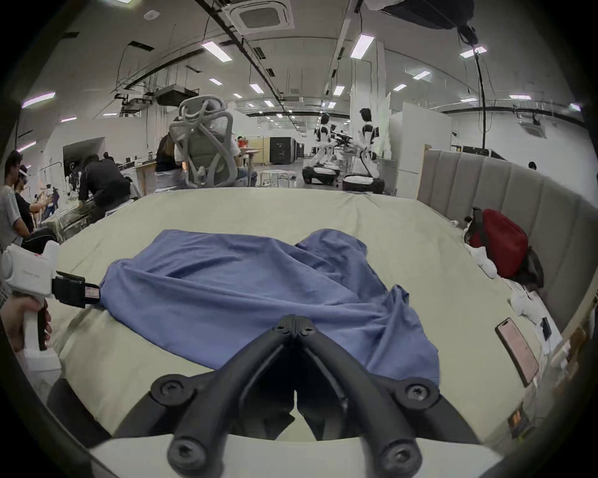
**Question:** How far does the camera sit from the point at x=303, y=251 (m)? Format: JSON
**Answer:** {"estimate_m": 0.358}

**Question:** Answer this for the image: the point at x=297, y=114 closer to the camera than the point at x=418, y=210? Format: JSON
**Answer:** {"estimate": false}

**Question:** I want to know how far the point at x=199, y=284 is from the camera. Measure in m. Format: JSON
**Answer:** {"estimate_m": 0.263}

**Question:** What's the depth of the point at x=301, y=99 in this frame (m)? Format: JSON
**Answer:** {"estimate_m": 5.957}

**Question:** Which is more close to camera, the point at x=242, y=238 or the point at x=185, y=371? Format: JSON
**Answer:** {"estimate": "point at x=185, y=371"}

**Question:** How far apart are the point at x=199, y=284 and the point at x=418, y=210 in real space, point to point (m)? Format: JSON
**Answer:** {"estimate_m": 0.940}

